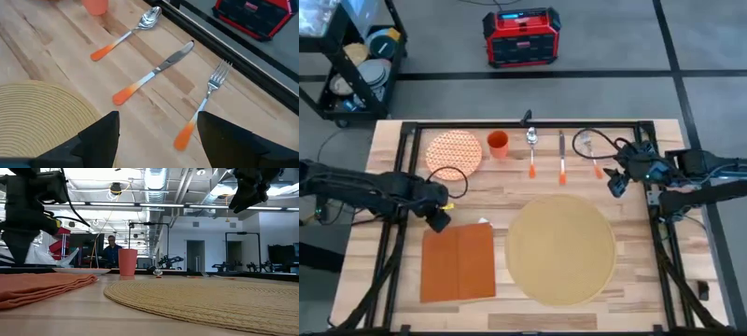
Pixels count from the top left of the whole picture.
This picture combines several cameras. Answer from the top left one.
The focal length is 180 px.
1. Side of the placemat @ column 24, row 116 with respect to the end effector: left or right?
Left
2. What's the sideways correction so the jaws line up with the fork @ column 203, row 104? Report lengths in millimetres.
Right 103 millimetres
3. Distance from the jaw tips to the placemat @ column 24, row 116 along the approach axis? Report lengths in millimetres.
193 millimetres
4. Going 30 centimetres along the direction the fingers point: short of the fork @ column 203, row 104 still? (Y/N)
N
